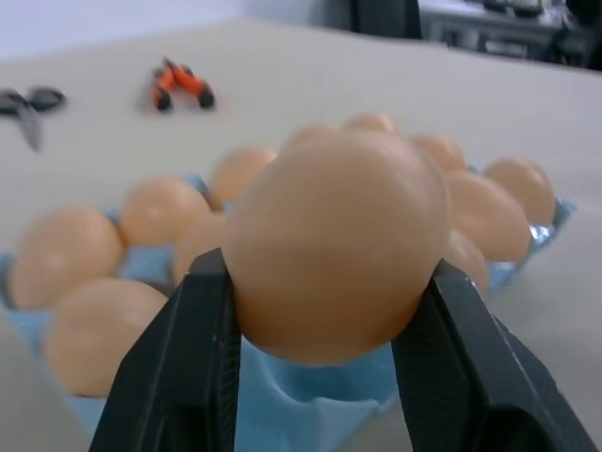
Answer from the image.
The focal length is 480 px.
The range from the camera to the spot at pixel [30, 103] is 39.0cm.
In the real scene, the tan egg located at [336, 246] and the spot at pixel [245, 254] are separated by 1.5cm, point to point.
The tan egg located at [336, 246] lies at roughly 7.5cm from the camera.
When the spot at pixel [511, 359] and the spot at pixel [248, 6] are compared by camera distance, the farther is the spot at pixel [248, 6].
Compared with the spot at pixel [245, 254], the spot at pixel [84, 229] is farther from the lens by 8.9cm.
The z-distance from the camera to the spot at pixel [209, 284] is 7.7cm.
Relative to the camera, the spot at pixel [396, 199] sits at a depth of 7.7cm.
